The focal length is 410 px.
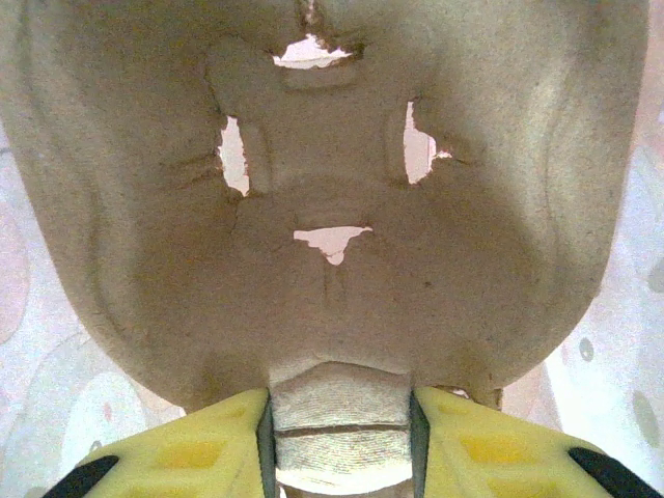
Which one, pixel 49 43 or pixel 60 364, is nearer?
pixel 49 43

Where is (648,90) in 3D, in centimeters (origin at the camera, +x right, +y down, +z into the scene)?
(16.8, -8.5, 21.4)

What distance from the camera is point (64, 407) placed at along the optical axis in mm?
255

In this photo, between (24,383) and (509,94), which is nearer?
(509,94)

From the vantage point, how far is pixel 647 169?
224 mm

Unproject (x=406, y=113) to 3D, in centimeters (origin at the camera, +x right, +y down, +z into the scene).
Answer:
(1.7, -3.3, 9.7)

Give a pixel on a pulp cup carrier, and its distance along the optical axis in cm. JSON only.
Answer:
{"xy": [332, 177], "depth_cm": 10.5}

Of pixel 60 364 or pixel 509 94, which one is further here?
pixel 60 364

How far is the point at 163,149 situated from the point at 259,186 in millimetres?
26

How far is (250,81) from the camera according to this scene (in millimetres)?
96

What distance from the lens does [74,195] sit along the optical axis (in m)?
0.075

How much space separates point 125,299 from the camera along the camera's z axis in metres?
0.084

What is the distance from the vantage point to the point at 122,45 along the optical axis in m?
0.076

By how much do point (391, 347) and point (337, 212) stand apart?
0.037 meters

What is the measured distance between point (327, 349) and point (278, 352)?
0.038ft

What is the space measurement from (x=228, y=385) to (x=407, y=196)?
6.3cm

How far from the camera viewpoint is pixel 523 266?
87mm

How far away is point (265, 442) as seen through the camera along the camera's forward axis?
7.8cm
